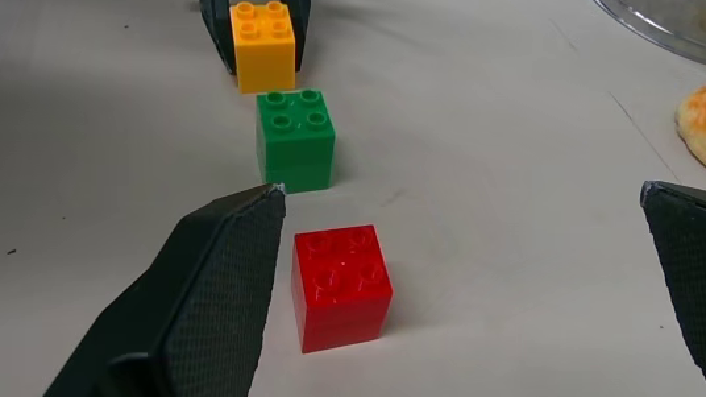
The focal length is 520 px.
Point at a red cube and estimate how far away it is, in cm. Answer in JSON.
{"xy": [340, 284], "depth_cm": 17.5}
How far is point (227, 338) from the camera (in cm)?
7.0
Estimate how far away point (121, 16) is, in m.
0.303
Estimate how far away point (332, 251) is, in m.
0.184
